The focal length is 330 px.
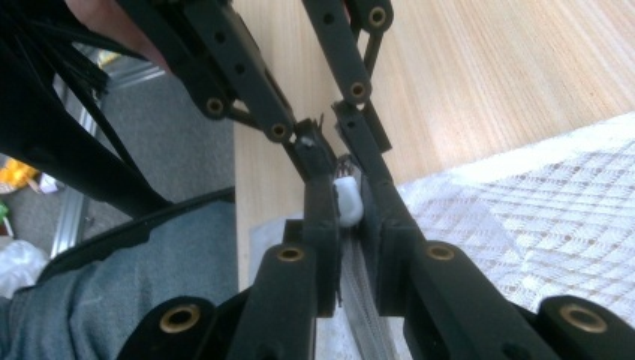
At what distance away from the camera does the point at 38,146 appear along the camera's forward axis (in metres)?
0.272

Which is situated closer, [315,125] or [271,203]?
[315,125]

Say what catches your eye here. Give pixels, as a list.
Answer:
- zipper tape (360, 299)

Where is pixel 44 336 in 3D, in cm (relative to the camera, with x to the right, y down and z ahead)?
(-18.7, 10.8, 22.2)

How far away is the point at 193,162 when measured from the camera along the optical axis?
1021 mm

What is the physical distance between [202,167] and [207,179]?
4.7cm

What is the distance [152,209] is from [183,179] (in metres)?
0.627

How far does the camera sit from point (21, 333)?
0.227 m

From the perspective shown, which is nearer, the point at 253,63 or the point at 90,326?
the point at 253,63

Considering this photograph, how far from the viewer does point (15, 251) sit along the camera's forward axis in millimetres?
1038

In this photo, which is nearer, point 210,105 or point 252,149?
point 210,105

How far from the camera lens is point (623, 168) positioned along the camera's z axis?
137 millimetres

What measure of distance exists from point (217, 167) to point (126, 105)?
51.9 cm

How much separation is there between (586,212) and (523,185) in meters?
0.025

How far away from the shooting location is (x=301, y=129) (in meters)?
0.122

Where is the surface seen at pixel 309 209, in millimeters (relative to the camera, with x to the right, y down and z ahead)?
(-2, 7, 78)

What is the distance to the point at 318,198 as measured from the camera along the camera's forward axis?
8.3 centimetres

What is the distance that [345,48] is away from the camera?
0.106 metres
